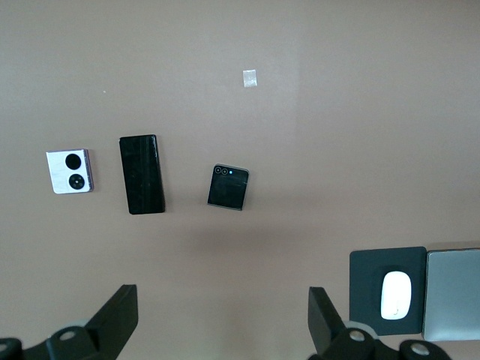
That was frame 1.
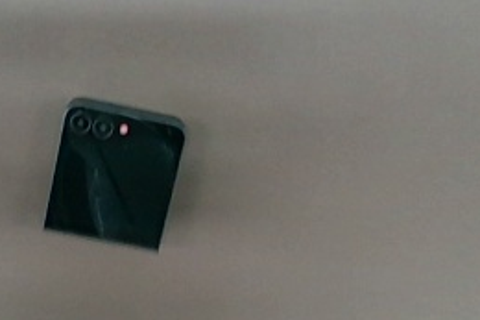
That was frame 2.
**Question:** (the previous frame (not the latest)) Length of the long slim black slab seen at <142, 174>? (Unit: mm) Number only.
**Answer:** 154

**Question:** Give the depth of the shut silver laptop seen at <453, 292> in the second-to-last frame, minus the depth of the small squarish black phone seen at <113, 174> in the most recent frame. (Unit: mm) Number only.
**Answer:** 190

